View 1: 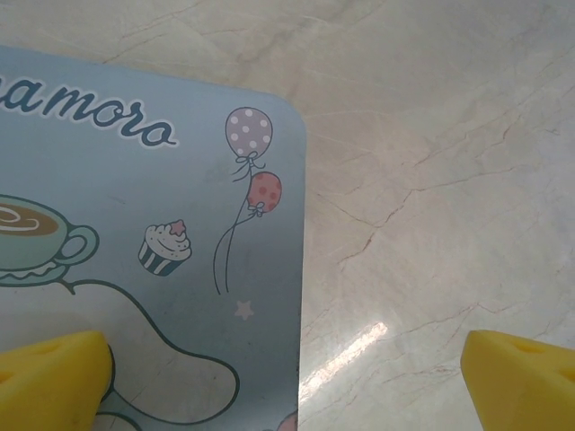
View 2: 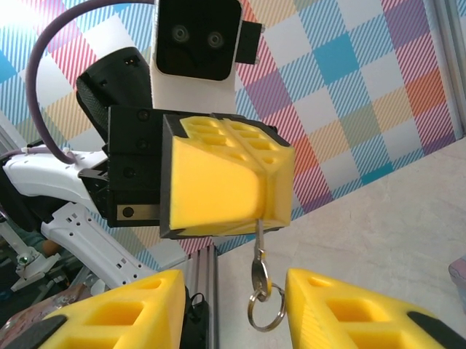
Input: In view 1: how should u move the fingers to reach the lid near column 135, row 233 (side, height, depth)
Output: 4.2 centimeters to the left, then 2.4 centimeters up, then 1.9 centimeters forward
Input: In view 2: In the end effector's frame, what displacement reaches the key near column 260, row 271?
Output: 0.8 centimeters to the right, then 0.4 centimeters up, then 0.1 centimeters forward
